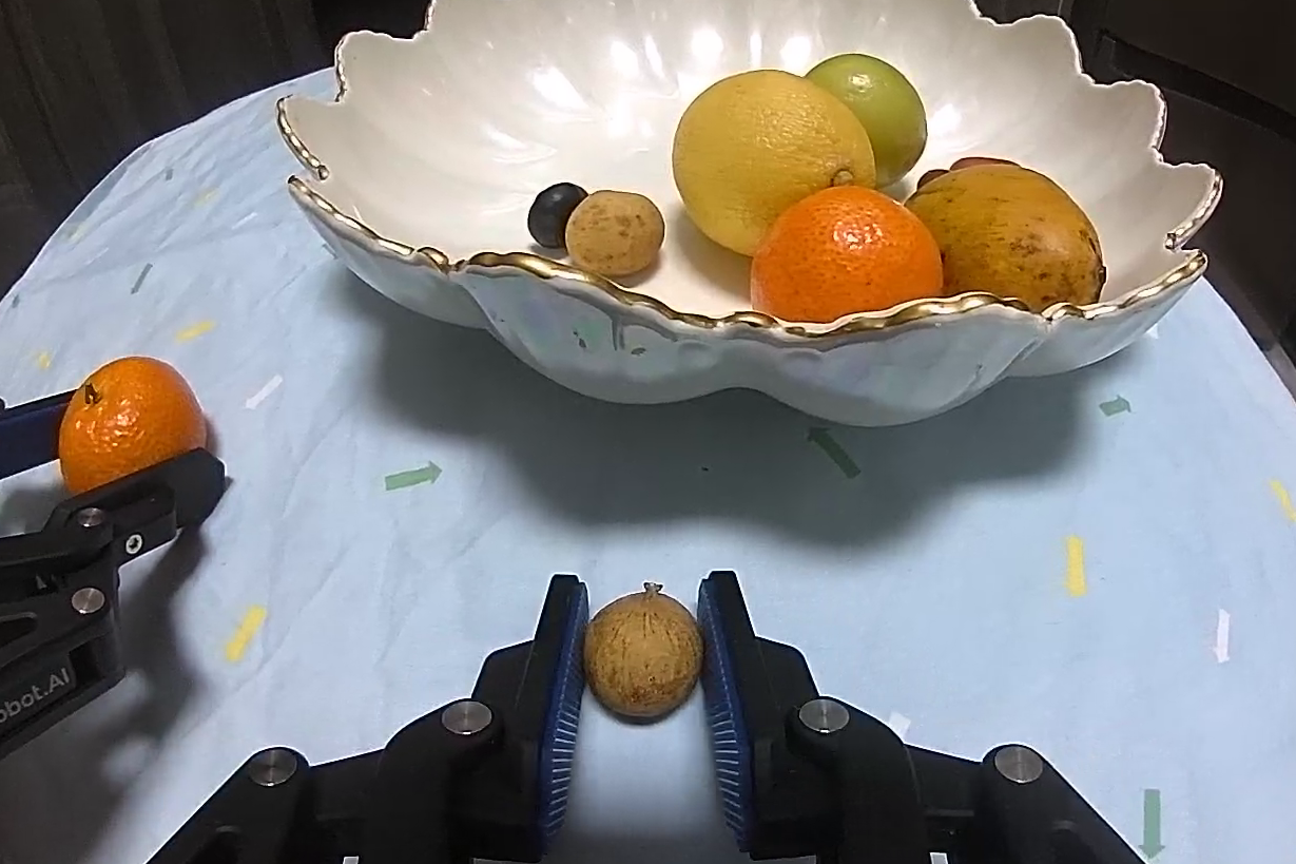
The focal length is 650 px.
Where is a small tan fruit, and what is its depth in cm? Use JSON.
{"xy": [640, 642], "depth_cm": 10.5}
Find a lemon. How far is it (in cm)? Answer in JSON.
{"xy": [763, 137], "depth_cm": 14.6}
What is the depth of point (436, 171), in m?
0.201
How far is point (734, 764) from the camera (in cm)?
7.5
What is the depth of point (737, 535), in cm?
13.8
